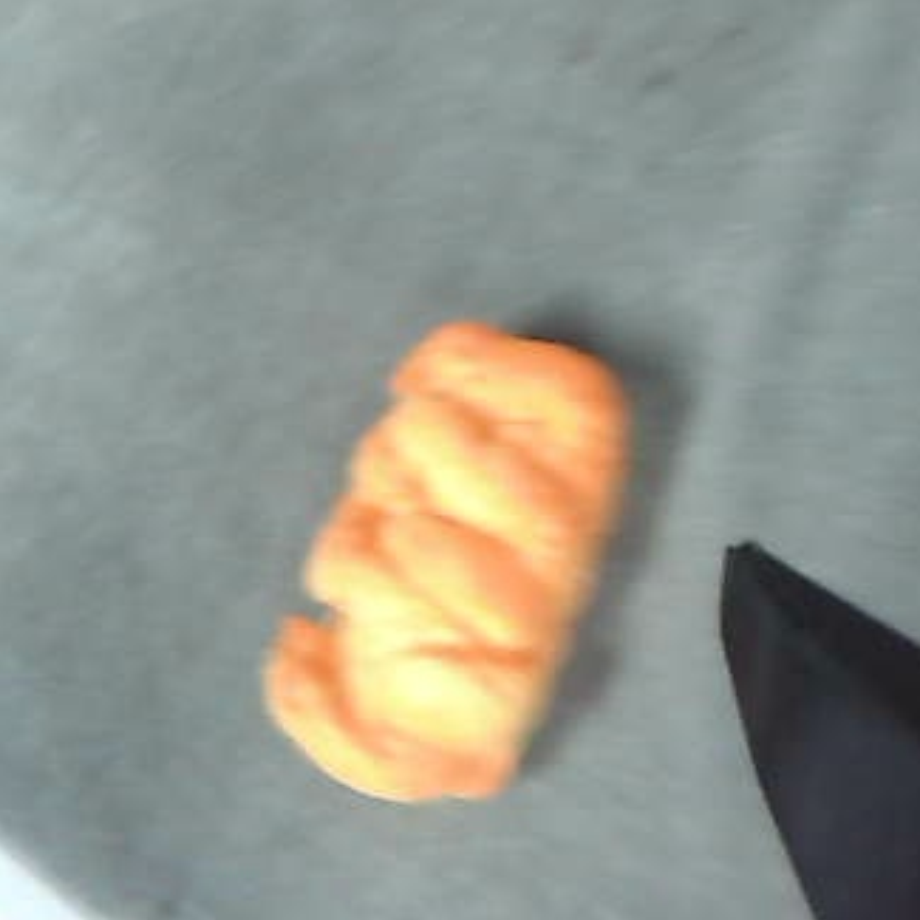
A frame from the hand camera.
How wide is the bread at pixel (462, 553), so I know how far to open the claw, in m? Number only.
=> 0.06
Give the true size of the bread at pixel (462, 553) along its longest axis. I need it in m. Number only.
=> 0.11
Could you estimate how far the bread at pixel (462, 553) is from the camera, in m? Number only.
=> 0.28
